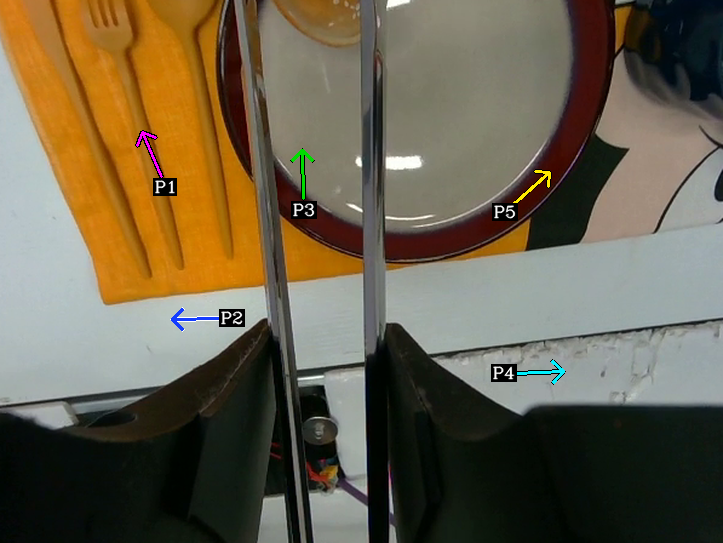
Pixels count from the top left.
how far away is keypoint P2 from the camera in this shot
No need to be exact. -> about 0.33 m
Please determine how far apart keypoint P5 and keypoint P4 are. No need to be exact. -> about 0.17 m
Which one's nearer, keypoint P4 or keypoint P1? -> keypoint P1
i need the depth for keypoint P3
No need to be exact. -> about 0.27 m
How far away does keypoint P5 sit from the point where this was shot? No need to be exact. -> about 0.27 m
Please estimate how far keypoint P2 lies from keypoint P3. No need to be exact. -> about 0.15 m
